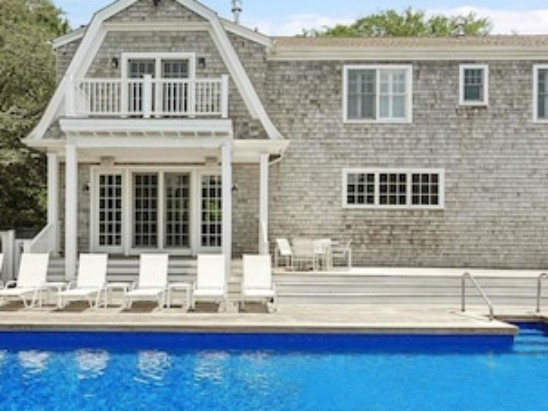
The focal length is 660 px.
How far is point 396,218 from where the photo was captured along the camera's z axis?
18.5m

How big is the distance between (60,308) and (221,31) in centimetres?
842

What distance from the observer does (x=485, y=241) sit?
18.6m

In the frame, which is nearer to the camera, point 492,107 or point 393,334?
point 393,334

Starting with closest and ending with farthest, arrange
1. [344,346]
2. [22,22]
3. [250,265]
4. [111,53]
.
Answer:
[344,346] < [250,265] < [111,53] < [22,22]

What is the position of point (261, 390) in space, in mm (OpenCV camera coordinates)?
(-169, 2331, 8275)

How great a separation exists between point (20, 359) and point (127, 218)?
818 centimetres

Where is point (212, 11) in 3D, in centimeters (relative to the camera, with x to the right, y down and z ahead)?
(-163, -503, 1727)

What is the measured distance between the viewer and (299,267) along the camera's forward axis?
665 inches

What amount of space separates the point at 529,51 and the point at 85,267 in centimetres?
1304

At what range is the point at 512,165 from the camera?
18695 mm

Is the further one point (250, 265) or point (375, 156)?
point (375, 156)

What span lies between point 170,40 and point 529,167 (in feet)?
33.9

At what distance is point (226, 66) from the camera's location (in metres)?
17.3

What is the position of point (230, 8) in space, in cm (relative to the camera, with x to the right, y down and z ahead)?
(-135, -599, 2023)

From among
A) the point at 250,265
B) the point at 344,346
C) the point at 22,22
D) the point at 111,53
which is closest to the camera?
the point at 344,346

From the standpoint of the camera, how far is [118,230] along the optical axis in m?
17.6

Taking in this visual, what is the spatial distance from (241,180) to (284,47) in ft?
12.4

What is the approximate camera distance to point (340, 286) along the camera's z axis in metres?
15.1

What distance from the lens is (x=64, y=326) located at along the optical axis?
1083 centimetres

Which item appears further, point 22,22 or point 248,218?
point 22,22

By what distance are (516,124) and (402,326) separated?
9.79 meters

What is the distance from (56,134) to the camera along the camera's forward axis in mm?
15865
